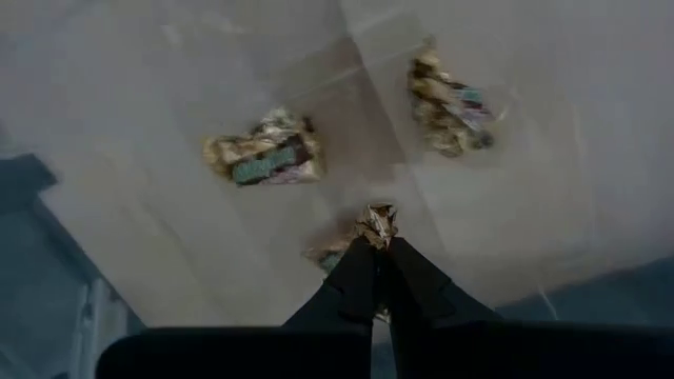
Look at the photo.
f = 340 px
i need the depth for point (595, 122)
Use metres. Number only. 0.143
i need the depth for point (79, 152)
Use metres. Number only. 0.176
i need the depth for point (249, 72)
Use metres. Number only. 0.152
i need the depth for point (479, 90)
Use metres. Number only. 0.144
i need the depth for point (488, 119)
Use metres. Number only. 0.145
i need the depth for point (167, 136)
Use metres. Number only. 0.167
